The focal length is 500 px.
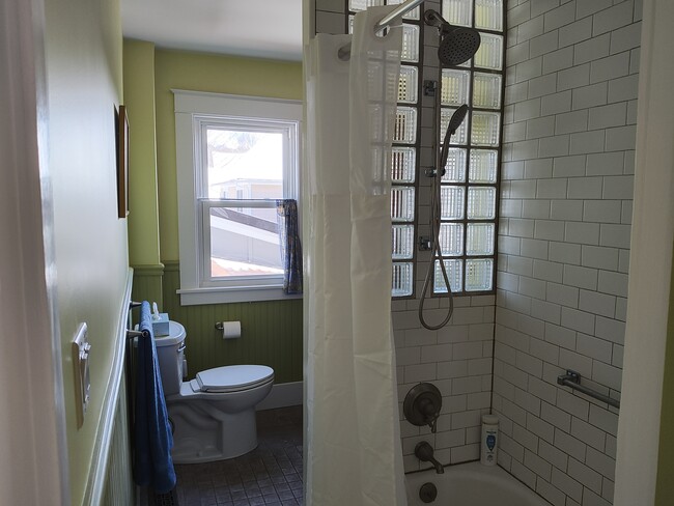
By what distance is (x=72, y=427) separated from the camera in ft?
2.18

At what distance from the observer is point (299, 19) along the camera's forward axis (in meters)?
2.88

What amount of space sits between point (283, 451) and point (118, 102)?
2315mm

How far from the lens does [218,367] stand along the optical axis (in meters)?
3.72

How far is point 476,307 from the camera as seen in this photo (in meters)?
2.32

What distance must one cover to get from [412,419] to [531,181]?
3.79ft

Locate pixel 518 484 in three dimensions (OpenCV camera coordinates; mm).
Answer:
(800, 1019, 2203)

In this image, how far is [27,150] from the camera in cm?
47

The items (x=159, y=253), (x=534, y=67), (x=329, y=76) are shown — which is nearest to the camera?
(x=329, y=76)

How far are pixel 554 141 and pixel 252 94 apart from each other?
2.36 metres

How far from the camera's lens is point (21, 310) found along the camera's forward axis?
1.60 ft

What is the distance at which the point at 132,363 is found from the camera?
2340mm

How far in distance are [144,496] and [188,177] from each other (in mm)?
2044

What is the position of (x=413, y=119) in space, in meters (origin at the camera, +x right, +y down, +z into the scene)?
(0.33, -0.57, 2.15)

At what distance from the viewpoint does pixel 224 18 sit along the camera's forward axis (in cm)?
288

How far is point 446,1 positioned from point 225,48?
5.91ft

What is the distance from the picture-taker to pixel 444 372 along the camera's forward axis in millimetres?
2307

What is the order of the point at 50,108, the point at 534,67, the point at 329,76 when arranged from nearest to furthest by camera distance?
the point at 50,108 < the point at 329,76 < the point at 534,67

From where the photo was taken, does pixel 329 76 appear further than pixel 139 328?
No

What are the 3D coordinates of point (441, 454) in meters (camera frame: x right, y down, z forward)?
(0.49, 0.94, 2.34)

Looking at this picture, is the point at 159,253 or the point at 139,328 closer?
the point at 139,328

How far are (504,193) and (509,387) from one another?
879 millimetres

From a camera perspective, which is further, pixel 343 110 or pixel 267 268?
pixel 267 268
